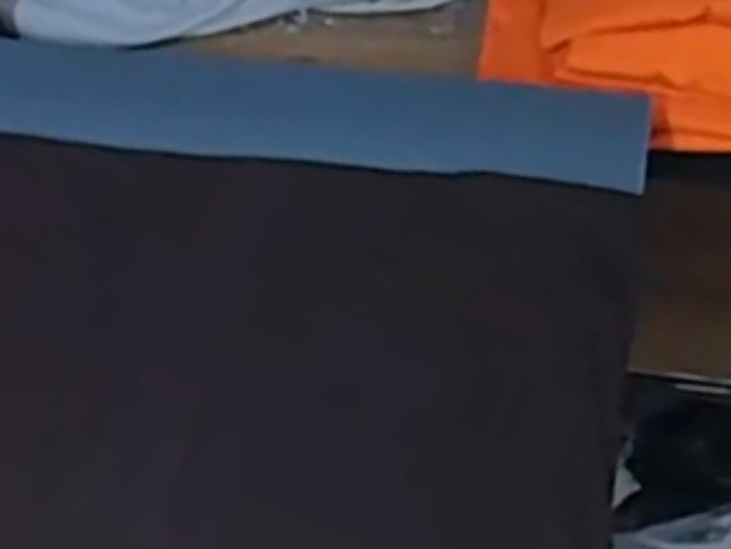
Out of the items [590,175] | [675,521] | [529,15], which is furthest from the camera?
[675,521]

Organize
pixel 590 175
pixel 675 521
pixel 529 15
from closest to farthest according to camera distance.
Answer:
1. pixel 590 175
2. pixel 529 15
3. pixel 675 521

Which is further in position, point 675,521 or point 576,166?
point 675,521

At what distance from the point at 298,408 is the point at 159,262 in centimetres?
12.8

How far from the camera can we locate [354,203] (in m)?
0.825

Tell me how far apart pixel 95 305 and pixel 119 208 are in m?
0.061

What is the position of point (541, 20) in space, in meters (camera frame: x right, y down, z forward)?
(0.120, -0.173, 0.905)

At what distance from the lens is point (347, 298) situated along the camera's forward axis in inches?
33.25

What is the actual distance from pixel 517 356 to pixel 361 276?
112 millimetres

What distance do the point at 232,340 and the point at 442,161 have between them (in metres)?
0.176

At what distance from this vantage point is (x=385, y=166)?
2.667ft

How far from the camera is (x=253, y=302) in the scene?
2.774 ft

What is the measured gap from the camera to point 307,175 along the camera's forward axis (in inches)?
32.49

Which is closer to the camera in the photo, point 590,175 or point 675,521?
point 590,175

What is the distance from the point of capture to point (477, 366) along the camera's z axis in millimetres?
854

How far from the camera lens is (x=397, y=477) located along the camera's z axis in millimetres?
863

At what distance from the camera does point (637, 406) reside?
1.529 metres

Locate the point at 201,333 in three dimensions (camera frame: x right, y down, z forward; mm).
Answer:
(-102, 37, 850)

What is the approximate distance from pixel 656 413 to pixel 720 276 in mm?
330

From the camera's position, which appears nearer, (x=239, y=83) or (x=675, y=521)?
(x=239, y=83)

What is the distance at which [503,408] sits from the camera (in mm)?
858

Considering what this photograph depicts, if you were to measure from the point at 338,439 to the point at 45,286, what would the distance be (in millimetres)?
205

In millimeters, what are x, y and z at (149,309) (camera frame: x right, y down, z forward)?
(-133, 22, 843)
